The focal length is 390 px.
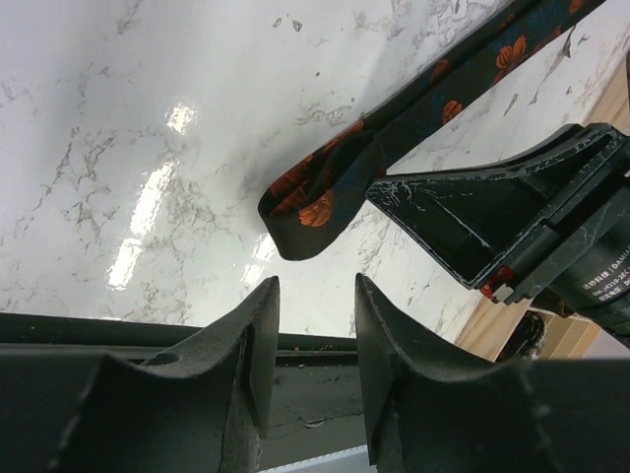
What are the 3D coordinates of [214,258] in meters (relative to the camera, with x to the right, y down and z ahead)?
(-0.063, 0.012, 0.230)

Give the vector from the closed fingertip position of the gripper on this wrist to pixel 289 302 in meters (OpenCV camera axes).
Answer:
(-0.021, 0.028, 0.134)

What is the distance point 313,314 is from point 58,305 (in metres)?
0.171

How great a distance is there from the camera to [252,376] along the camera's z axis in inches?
3.34

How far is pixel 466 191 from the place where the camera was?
8.25 inches

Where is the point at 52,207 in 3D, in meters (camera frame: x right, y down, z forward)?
(-0.119, -0.014, 0.170)

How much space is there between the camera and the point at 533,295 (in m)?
0.194

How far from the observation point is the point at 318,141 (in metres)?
0.235

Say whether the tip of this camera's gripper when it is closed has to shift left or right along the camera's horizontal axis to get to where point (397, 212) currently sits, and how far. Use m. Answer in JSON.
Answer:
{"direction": "right", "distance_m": 0.046}

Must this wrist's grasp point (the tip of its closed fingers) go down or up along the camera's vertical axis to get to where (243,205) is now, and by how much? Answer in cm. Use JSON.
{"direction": "up", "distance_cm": 3.7}

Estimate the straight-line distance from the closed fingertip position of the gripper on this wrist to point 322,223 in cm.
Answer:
7.1

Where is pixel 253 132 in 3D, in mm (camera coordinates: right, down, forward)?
(-36, -57, 209)

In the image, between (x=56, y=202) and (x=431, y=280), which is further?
(x=431, y=280)

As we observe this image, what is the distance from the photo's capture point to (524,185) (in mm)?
194

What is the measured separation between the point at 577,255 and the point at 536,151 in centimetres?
6.6

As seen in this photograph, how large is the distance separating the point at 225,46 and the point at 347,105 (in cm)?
8.3

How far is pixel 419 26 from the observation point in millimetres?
241

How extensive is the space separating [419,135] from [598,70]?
27.5 centimetres

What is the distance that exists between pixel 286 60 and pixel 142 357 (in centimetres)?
19.0

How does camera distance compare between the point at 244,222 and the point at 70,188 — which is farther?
the point at 244,222

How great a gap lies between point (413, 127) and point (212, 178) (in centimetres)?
13.9

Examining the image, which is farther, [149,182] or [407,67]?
[407,67]

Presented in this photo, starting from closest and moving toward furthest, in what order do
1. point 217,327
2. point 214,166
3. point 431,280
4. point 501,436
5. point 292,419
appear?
1. point 501,436
2. point 217,327
3. point 214,166
4. point 292,419
5. point 431,280

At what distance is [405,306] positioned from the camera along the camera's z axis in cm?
37.7

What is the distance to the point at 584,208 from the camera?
183 mm

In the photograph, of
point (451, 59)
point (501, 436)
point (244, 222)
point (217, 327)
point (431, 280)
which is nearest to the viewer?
point (501, 436)

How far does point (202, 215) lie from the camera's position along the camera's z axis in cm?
21.3
